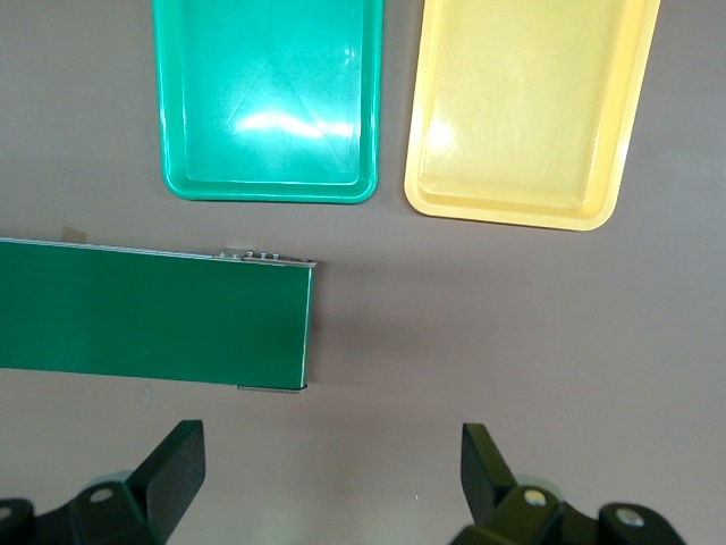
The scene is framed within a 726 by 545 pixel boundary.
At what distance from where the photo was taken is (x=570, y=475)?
2.121 ft

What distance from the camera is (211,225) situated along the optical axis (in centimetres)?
55.1

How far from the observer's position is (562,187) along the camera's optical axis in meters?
0.56

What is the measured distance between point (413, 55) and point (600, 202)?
293 mm

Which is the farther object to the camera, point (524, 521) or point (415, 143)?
point (415, 143)

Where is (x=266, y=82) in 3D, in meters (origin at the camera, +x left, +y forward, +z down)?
(0.119, 0.518, -0.228)

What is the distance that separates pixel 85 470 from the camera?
61.4 centimetres

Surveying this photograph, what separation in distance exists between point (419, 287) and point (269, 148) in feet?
0.84

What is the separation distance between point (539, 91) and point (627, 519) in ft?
1.77

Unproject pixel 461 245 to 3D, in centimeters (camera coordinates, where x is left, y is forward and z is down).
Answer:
(-12.3, 56.8, -3.7)

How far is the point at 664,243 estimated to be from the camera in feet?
1.89

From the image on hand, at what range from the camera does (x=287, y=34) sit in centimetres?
50.8

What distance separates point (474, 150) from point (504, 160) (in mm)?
40

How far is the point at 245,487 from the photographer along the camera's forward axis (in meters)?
0.63

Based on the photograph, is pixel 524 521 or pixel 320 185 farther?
pixel 320 185

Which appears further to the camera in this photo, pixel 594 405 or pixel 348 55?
pixel 594 405

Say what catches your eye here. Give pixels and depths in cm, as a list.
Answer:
- green tray (273,187): 53.6 cm
- yellow tray (522,209): 55.1 cm

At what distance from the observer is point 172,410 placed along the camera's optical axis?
600mm
